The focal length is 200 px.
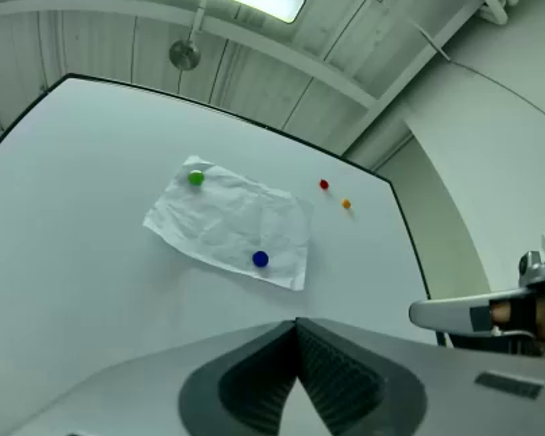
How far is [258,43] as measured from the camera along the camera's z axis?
1152mm

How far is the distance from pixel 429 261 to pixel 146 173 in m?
1.602

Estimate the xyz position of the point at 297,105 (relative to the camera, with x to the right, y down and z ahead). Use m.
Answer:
(0.206, -1.001, 1.667)

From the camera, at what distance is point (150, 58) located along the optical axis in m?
1.183

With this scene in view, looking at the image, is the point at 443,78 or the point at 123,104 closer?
the point at 123,104

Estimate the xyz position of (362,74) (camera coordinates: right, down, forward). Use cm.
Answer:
(71.5, -119.4, 137.5)

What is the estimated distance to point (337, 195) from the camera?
55.4 centimetres

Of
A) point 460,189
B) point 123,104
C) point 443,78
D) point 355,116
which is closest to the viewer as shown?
point 123,104

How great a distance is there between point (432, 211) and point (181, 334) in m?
1.620

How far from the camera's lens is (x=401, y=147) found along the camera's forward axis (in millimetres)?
1592

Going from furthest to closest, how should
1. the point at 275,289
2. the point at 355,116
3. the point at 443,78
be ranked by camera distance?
1. the point at 355,116
2. the point at 443,78
3. the point at 275,289

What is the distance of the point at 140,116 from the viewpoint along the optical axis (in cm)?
41.8

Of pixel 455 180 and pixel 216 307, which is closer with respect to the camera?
pixel 216 307

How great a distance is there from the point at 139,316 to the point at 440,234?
1600 mm

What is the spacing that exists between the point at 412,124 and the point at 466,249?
1.000 meters

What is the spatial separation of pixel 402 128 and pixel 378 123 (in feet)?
0.810

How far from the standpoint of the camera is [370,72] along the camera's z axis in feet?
4.401

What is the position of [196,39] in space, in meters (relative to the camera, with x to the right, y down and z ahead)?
(-0.566, -1.240, 1.130)

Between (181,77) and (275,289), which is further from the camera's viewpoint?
(181,77)

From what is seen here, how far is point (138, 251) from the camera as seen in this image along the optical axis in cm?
28.3

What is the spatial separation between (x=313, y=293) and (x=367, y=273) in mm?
171

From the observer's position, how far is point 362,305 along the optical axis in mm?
388

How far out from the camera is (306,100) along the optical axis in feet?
5.303
